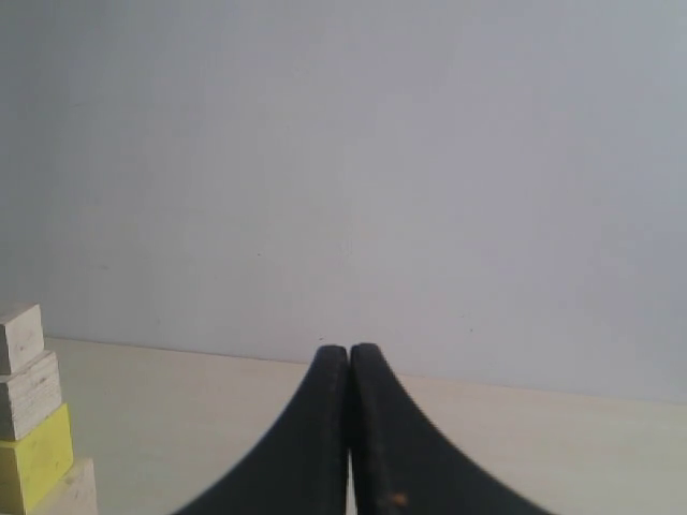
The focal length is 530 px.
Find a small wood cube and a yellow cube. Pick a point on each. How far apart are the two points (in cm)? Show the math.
Small wood cube: pixel (23, 343), depth ≈ 39.3 cm
Yellow cube: pixel (34, 461), depth ≈ 40.3 cm
Difference across the image ≈ 9.2 cm
Depth difference = 40.3 - 39.3 = 1.0 cm
Straight-line distance = √(difference across the image² + depth difference²) = √(9.2² + 1.0²) = 9.3 cm
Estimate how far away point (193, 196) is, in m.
0.745
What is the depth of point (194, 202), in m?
0.748
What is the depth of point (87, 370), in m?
0.754
